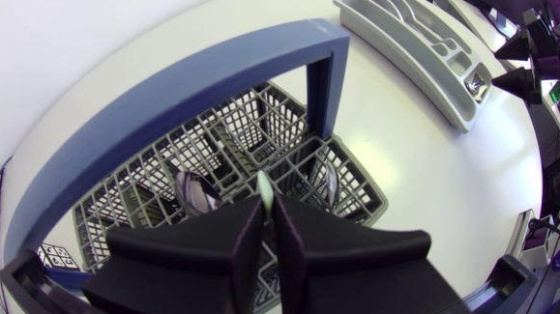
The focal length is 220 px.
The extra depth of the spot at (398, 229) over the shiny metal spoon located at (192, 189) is 124 mm.
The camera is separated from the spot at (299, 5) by 435 mm.
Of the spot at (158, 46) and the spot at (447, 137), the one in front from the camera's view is the spot at (447, 137).
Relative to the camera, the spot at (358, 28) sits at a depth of 361 mm.
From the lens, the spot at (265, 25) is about 396 mm away.
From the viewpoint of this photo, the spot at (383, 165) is 268 mm away.
